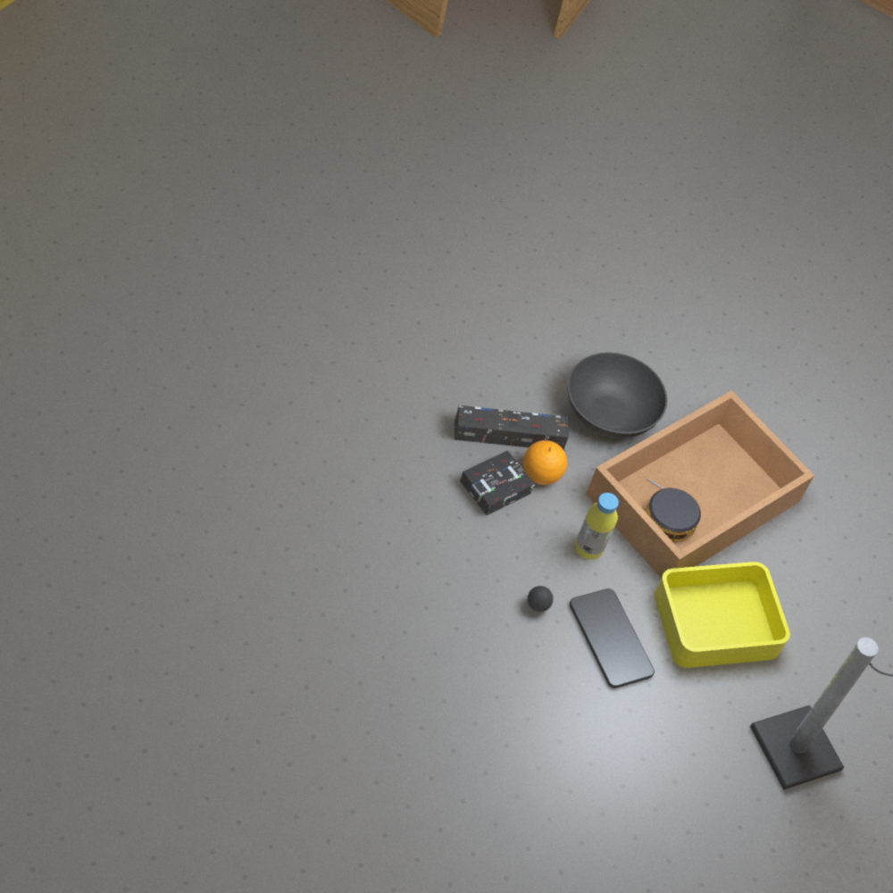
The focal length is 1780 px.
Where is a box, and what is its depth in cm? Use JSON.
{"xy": [509, 427], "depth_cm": 285.2}
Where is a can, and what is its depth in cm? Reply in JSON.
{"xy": [674, 513], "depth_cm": 280.8}
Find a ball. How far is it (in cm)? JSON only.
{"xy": [540, 598], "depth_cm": 267.4}
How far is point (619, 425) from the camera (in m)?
2.938
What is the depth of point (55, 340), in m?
2.856
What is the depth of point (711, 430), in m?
2.964
